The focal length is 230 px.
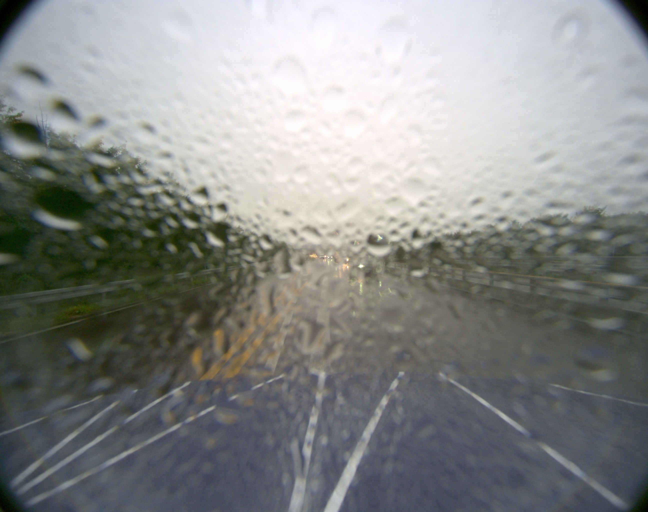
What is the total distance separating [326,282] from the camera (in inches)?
536

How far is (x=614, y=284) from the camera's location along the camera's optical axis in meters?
10.7

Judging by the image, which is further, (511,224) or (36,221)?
(511,224)

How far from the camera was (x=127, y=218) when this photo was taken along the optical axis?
42.4 ft

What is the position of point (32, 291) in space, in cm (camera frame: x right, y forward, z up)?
(-1079, 838, -119)

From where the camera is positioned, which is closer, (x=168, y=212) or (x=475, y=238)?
(x=168, y=212)

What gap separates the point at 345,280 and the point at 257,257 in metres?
37.2

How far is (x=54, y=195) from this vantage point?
1023 centimetres

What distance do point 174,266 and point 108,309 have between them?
34.1 ft

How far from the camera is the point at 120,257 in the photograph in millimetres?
12625

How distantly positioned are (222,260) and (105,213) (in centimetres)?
1689

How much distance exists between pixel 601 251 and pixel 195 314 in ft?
161

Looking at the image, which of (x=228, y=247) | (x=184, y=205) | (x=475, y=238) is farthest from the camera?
(x=475, y=238)

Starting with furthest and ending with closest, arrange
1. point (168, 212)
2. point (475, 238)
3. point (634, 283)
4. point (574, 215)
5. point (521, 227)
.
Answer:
point (475, 238) → point (521, 227) → point (574, 215) → point (168, 212) → point (634, 283)

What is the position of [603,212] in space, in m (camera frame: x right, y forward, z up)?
(41.37, 33.80, 6.78)

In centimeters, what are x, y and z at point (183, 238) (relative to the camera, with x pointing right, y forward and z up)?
(-1242, 1989, 172)

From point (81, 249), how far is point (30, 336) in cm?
674

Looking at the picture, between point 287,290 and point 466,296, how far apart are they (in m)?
7.59

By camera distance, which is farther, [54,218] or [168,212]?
[168,212]

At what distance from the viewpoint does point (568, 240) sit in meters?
36.3

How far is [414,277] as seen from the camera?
1389cm

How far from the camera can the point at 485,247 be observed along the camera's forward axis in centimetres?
5391

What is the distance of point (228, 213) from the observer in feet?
107
